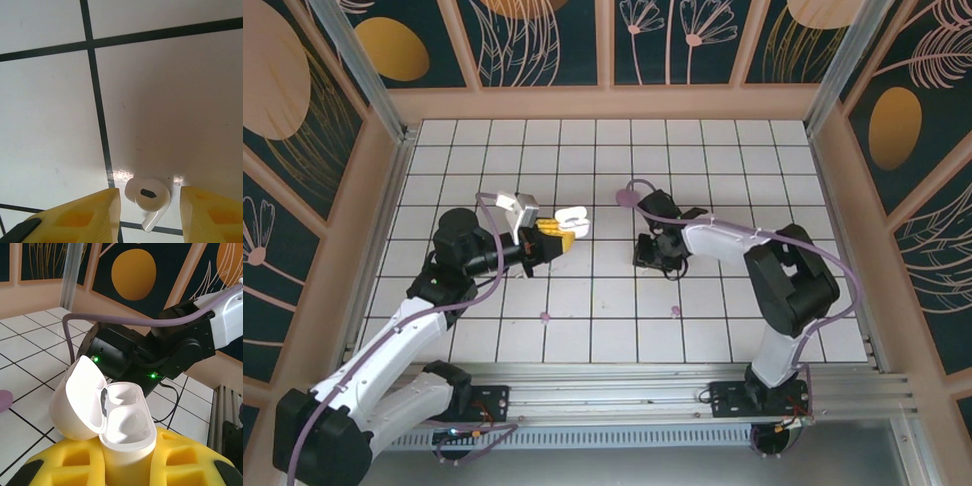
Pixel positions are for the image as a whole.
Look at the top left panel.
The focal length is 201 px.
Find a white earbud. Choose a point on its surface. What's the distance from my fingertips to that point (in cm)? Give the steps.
Where the fingertips would meet: pixel (150, 197), depth ~ 9.3 cm
White earbud: pixel (147, 197), depth ~ 9.4 cm
Forward = object depth - fingertip depth = 9.4 - 9.3 = 0.1 cm
Right of the fingertips ~ -0.1 cm
Down from the fingertips ~ 0.0 cm
Total distance = sqrt(forward**2 + right**2 + down**2) = sqrt(0.1**2 + (-0.1)**2 + 0.0**2) = 0.1 cm
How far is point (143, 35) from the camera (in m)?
0.085
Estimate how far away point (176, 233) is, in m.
0.108
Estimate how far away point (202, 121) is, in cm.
8.8
